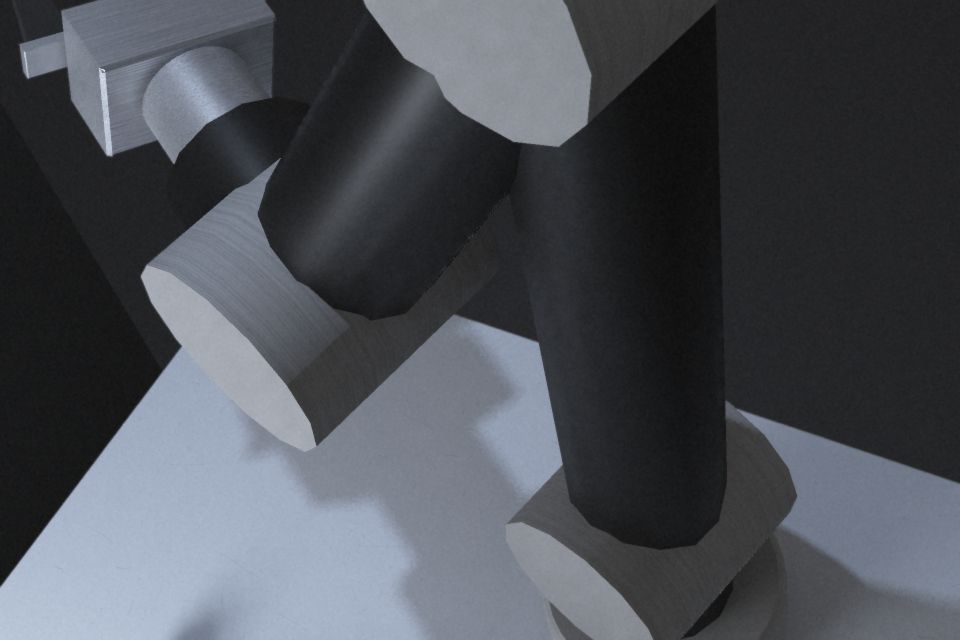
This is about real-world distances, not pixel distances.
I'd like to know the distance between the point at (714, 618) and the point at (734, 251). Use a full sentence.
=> The actual distance between the point at (714, 618) and the point at (734, 251) is close to 130.2 cm.
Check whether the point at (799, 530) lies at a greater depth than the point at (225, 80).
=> yep
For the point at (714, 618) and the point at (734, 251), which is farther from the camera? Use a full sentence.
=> Between the point at (714, 618) and the point at (734, 251), the object deeper in the scene is the point at (734, 251).
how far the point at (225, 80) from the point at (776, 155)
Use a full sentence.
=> Taking depth into account, the point at (225, 80) and the point at (776, 155) are 158.2 cm apart.
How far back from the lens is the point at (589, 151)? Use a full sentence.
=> The point at (589, 151) is at a depth of 49.8 cm.
